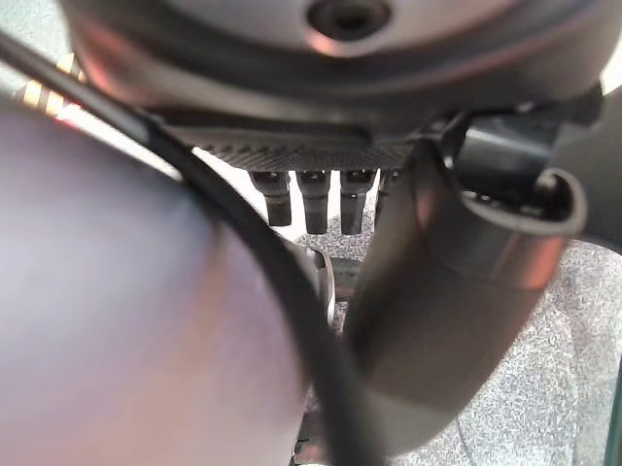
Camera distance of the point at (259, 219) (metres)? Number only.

0.072

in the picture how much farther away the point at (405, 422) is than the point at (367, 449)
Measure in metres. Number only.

0.035

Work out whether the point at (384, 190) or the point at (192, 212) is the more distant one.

point at (384, 190)

